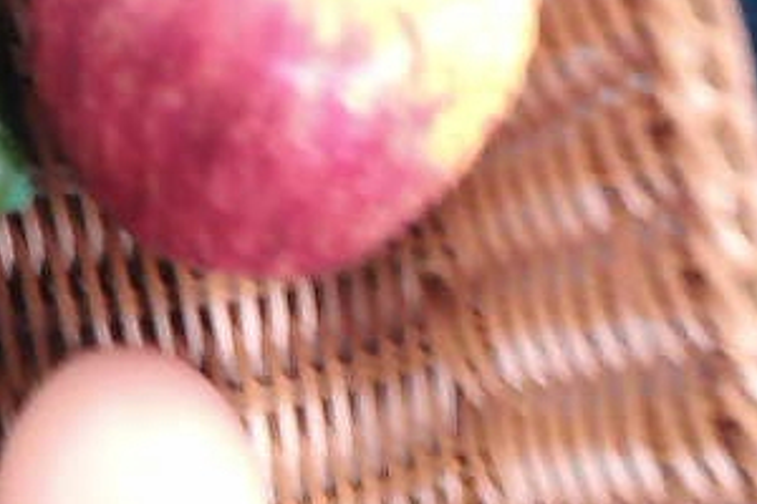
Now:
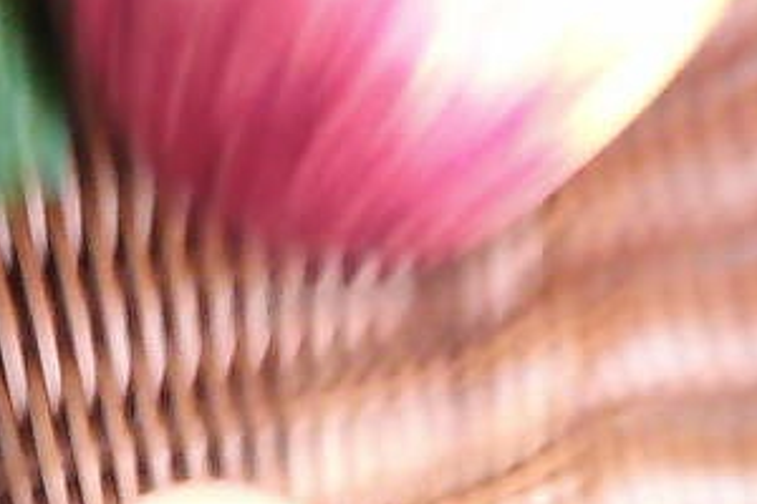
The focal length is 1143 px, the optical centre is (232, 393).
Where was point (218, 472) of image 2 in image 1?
hidden
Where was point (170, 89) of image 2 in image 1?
[101, 117]
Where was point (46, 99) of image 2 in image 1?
[6, 131]
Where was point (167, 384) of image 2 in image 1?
hidden
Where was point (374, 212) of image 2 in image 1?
[272, 217]
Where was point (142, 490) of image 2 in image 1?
hidden
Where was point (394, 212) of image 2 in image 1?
[289, 217]
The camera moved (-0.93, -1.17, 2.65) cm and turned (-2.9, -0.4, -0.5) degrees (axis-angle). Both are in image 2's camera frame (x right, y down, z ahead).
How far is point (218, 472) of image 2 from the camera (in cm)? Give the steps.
In image 1: hidden, so can't triangulate
Depth by eye ≈ 18.6 cm
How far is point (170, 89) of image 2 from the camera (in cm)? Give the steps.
In image 1: (101, 117)
Lens distortion: small
With the camera's turn undone = (101, 117) rotated by (2.9, 0.4, 0.5) degrees = (110, 54)
Parallax in x = 110 - 170 = -60 px
Pixels from centre = 110 - 232 = -122 px
Depth = (focal length × move right - pixels from centre × move ahead) / parallax = (1143 × (-0.93) - (-122) × 2.65) / (-60) = (-1062.99 - (-323.3)) / (-60) = -739.69 / (-60) = 12.3 cm
